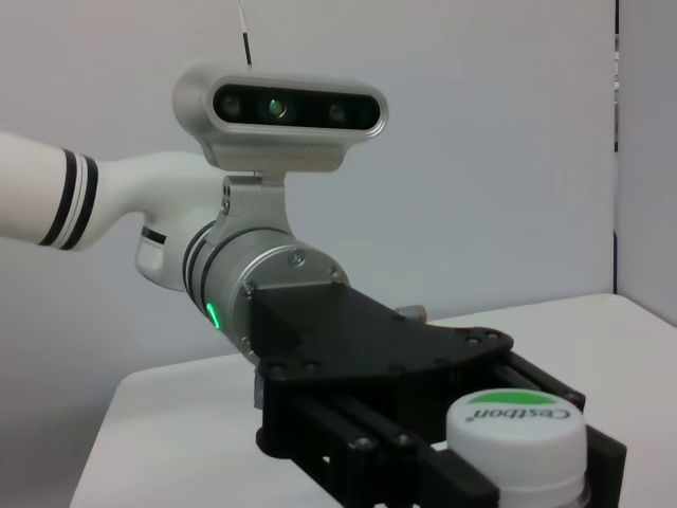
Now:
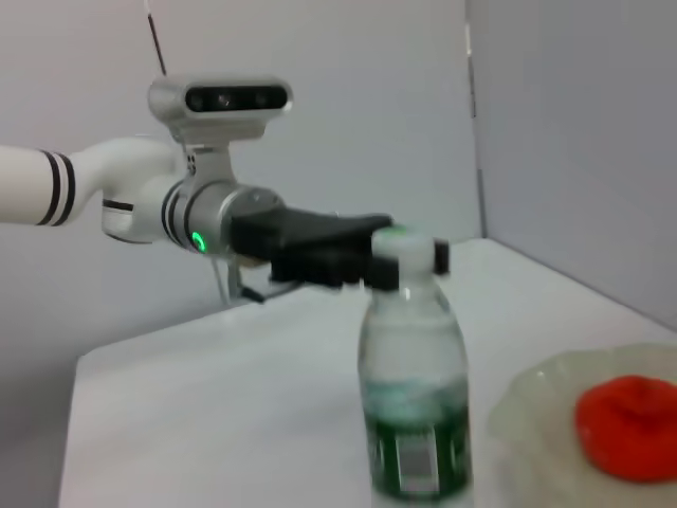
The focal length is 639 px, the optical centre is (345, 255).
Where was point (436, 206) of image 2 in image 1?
[556, 250]
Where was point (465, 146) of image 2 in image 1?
[602, 180]
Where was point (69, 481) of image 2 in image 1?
out of view
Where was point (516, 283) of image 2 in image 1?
[660, 360]
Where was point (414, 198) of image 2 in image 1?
[529, 237]
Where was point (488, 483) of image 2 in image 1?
out of view
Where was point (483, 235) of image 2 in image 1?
[614, 291]
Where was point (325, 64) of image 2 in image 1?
[437, 67]
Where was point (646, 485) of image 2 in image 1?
out of view
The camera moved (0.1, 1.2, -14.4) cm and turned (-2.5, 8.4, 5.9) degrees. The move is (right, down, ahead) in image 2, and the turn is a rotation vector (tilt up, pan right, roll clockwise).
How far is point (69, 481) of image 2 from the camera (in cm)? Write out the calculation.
In image 1: out of view, so can't triangulate
Estimated depth ≈ 58.7 cm
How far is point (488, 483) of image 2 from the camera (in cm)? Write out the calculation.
In image 1: out of view, so can't triangulate
Estimated depth ≈ 49.5 cm
